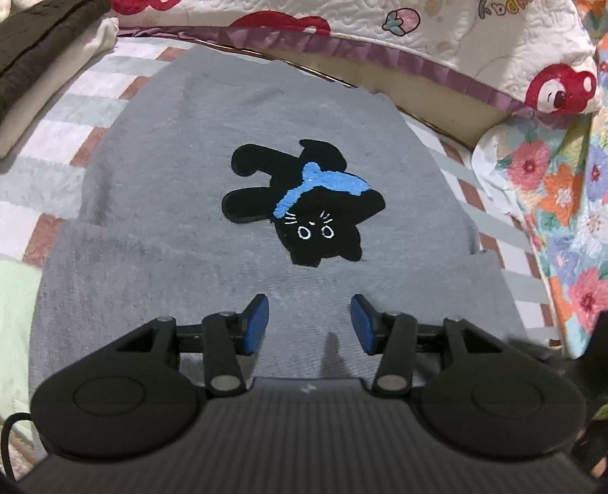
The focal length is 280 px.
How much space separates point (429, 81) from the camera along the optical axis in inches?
20.47

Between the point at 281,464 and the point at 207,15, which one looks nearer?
the point at 281,464

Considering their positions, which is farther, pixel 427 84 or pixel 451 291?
pixel 427 84

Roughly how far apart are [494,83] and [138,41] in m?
0.782

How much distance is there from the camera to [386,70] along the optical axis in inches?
20.22

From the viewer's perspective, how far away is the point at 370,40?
0.465 meters

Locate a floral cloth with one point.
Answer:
(562, 198)

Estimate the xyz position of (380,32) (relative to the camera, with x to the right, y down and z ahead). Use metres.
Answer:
(0.152, -0.409, 0.450)

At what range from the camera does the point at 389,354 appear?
7.3cm

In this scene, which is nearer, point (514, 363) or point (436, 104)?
point (514, 363)

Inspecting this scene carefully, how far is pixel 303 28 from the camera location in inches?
17.88

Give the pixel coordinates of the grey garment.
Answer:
(160,236)

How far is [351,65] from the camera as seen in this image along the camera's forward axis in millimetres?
513

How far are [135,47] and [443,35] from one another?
0.619 metres

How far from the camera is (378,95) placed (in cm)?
55.5

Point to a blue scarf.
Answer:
(311, 178)

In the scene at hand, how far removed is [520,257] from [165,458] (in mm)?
617

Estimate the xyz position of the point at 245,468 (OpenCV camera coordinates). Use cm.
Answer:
(-1.0, 4.0, 3.6)

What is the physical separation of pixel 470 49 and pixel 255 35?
46.1 centimetres

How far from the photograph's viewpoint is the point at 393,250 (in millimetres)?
278
